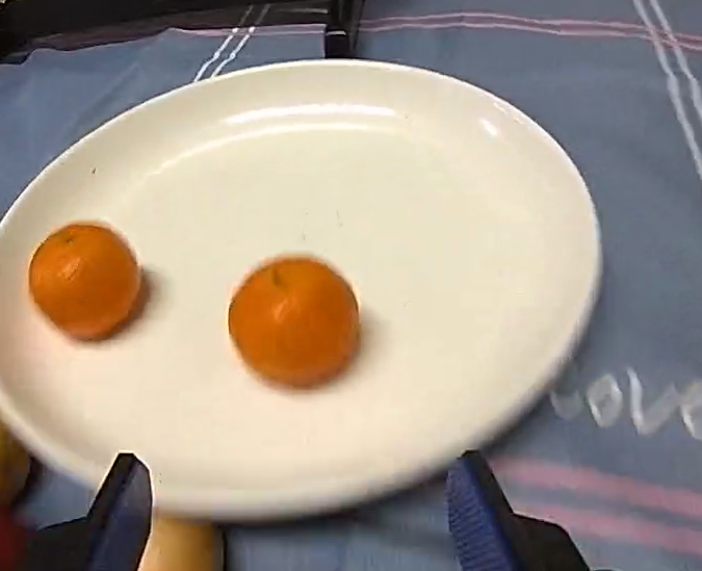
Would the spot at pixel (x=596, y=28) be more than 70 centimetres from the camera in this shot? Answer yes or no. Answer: no
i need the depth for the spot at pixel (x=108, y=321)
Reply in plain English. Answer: The spot at pixel (x=108, y=321) is at a depth of 23.6 centimetres.
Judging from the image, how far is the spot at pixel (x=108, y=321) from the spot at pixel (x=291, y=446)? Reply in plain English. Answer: A string stretched from the spot at pixel (x=108, y=321) to the spot at pixel (x=291, y=446) would measure 9.0 centimetres.
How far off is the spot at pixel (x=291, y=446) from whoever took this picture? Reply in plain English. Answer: The depth at the spot at pixel (x=291, y=446) is 20.6 centimetres.
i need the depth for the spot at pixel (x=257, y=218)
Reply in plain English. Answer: The range from the camera to the spot at pixel (x=257, y=218) is 29.3 centimetres.
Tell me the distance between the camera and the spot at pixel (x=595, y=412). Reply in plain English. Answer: The spot at pixel (x=595, y=412) lies at roughly 20.8 centimetres from the camera.
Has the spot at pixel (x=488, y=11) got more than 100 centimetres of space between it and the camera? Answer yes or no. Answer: no
